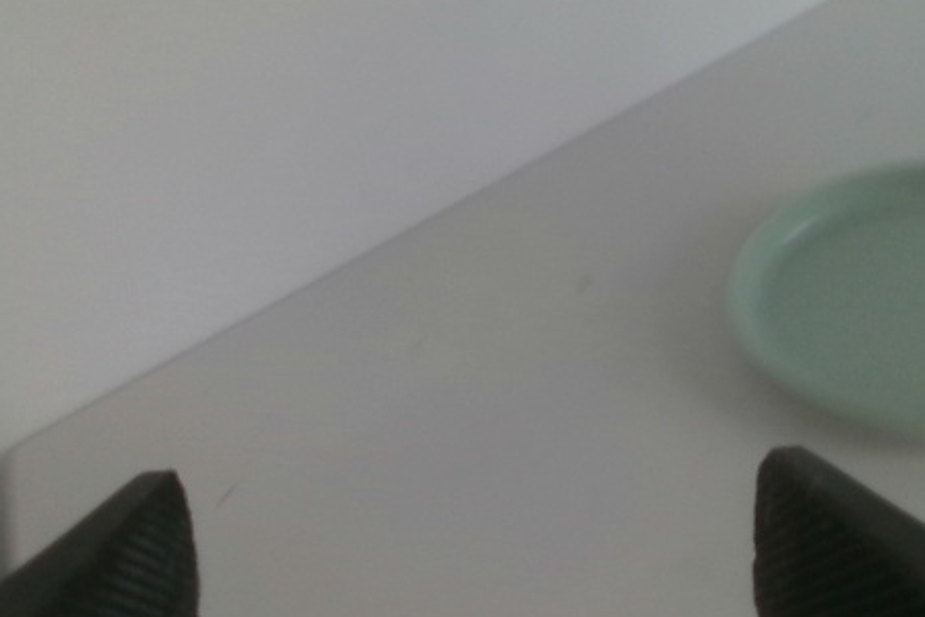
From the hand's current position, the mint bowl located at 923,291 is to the right.
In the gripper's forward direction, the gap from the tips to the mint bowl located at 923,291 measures 34.2 centimetres.
